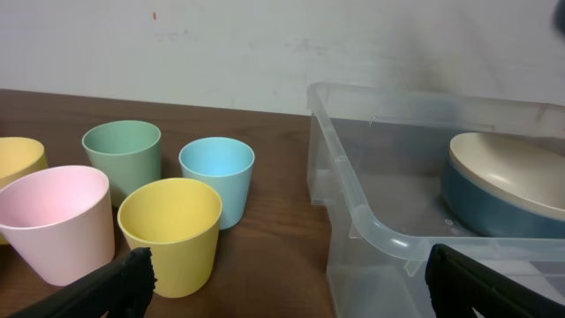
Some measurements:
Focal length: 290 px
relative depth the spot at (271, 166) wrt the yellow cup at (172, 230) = 17.1 centimetres
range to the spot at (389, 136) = 41.2 centimetres
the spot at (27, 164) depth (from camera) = 27.7 centimetres
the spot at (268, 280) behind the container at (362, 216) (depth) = 10.8 centimetres
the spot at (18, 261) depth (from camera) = 26.8 centimetres
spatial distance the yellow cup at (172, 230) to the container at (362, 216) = 19.0 centimetres
